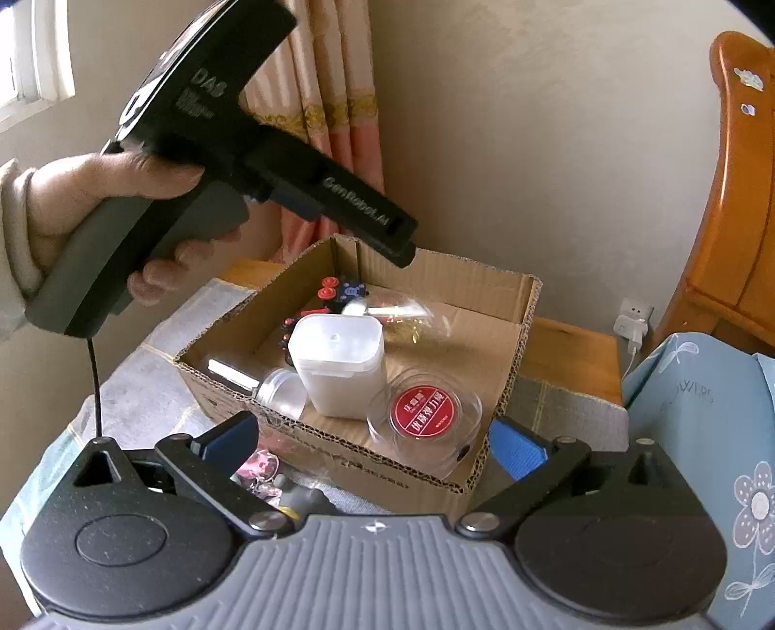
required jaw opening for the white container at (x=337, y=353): 6 centimeters
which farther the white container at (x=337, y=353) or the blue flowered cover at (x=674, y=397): the blue flowered cover
